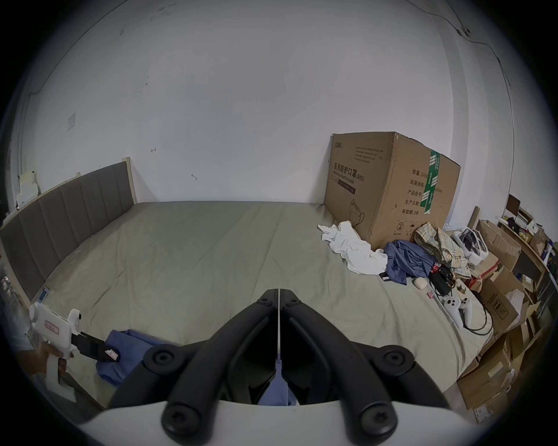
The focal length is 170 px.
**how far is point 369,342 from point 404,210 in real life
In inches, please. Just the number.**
20.3

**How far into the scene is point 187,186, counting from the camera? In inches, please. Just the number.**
41.7

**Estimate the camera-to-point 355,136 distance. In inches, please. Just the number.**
27.0

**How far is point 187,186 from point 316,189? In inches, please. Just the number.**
36.8

